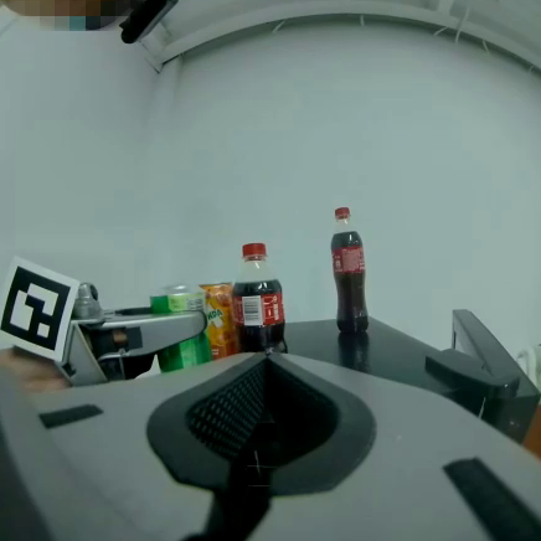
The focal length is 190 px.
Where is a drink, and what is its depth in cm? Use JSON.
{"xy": [345, 243], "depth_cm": 33.1}
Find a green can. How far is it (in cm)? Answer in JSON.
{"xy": [175, 299], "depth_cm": 18.2}
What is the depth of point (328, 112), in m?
0.692
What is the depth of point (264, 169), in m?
0.740
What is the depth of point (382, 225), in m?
0.641
